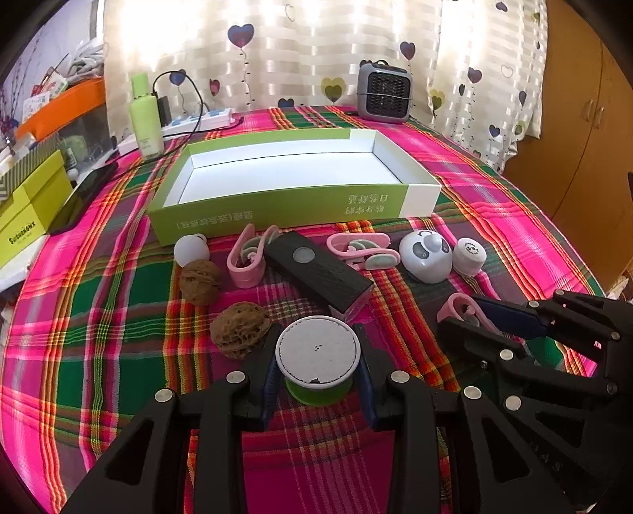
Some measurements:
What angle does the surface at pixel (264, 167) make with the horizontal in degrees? 1
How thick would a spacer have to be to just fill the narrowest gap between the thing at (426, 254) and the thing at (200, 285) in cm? 11.4
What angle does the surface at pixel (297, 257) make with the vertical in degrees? 86
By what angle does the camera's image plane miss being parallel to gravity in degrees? 46
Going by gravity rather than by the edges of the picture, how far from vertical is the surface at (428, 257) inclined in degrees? 65
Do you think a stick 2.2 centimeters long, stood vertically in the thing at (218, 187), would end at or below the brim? yes
